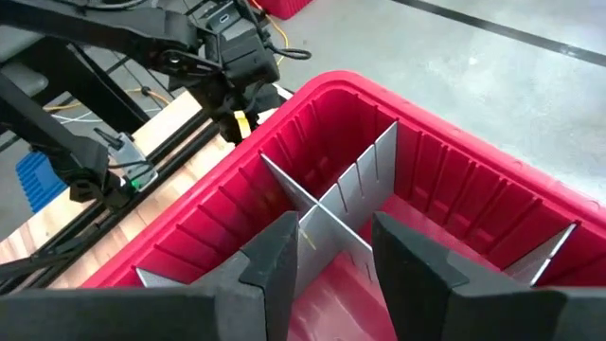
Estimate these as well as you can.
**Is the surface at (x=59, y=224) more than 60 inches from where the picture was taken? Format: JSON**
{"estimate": false}

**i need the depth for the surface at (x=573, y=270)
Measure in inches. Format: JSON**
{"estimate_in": 11.1}

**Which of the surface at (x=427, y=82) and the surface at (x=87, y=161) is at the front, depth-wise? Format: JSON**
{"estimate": "surface at (x=87, y=161)"}

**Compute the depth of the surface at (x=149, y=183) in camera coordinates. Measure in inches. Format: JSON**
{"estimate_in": 24.2}

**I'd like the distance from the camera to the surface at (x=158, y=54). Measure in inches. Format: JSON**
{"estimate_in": 14.4}

